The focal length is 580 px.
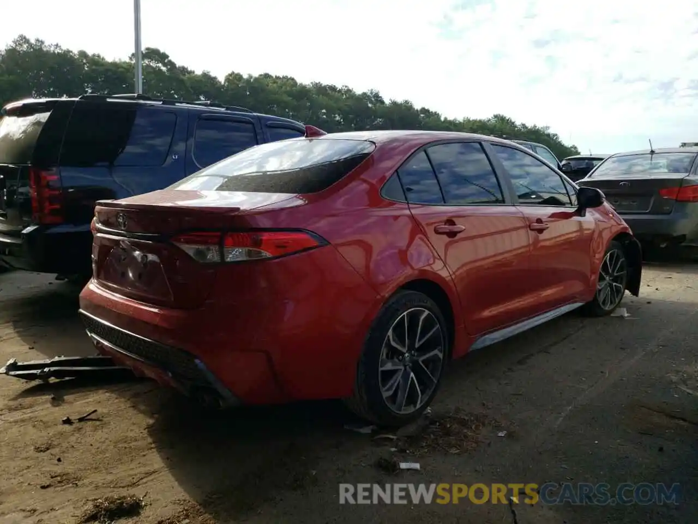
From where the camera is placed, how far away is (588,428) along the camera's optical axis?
125 inches

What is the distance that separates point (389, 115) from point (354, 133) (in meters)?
41.4

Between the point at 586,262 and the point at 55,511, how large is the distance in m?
4.16

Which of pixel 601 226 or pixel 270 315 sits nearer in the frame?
pixel 270 315

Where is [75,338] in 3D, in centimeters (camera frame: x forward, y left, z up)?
(471, 222, -62)

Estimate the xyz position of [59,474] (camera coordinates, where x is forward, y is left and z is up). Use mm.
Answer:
(2709, 1353, -989)

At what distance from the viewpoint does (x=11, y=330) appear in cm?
489

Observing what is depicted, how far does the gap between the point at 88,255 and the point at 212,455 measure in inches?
106

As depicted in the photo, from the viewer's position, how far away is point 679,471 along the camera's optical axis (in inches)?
109

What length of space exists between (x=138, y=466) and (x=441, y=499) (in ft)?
4.70

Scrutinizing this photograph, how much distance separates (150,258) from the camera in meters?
2.77

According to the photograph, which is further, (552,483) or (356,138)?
(356,138)

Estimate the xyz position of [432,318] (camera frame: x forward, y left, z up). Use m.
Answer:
(3.28, -0.47, -0.32)

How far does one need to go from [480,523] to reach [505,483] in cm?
33

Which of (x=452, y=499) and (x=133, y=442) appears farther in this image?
(x=133, y=442)

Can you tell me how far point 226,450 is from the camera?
293 centimetres

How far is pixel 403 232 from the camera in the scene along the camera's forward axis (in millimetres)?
3088

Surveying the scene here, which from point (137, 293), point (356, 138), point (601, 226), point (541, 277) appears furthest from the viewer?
point (601, 226)

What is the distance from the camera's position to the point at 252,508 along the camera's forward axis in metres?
2.44

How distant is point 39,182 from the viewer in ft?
15.3

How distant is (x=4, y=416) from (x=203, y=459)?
1334 millimetres

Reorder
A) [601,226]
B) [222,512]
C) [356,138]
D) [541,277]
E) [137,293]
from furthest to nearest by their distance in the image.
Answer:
[601,226] → [541,277] → [356,138] → [137,293] → [222,512]

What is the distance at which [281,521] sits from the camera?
236 cm
